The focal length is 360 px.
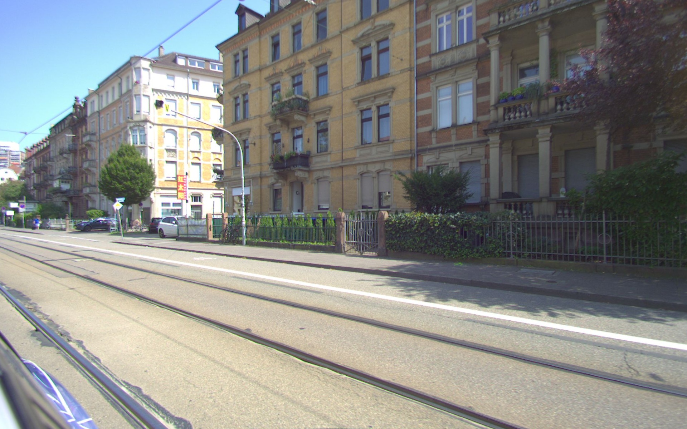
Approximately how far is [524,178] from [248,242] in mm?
12983

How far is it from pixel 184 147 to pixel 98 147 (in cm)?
1791

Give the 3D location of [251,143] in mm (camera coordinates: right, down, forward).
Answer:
(-6741, -5267, 27731)

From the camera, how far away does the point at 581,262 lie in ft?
29.0

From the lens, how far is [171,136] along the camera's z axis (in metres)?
44.3

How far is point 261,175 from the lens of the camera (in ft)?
88.6

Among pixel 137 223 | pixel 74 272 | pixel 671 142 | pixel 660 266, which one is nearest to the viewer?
pixel 660 266

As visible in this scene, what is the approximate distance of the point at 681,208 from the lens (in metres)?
7.64

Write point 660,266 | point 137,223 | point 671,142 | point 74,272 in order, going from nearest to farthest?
point 660,266 < point 74,272 < point 671,142 < point 137,223

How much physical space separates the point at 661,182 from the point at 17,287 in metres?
13.8

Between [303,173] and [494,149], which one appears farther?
[303,173]

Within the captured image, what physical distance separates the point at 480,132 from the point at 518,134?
93.9 inches

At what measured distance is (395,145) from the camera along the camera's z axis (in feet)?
63.0

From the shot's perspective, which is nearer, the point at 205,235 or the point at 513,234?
the point at 513,234

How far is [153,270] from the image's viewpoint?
9.99 m

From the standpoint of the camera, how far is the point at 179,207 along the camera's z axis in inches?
1774

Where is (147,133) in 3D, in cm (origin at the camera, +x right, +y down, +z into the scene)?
(-2250, -917, 4218)

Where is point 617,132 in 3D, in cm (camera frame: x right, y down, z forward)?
(835, -234, 1069)

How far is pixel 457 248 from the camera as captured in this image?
35.6 feet

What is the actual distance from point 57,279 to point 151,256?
18.2 ft

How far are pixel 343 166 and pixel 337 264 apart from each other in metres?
11.1

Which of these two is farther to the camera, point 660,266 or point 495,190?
point 495,190

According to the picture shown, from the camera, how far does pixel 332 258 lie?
41.4 feet
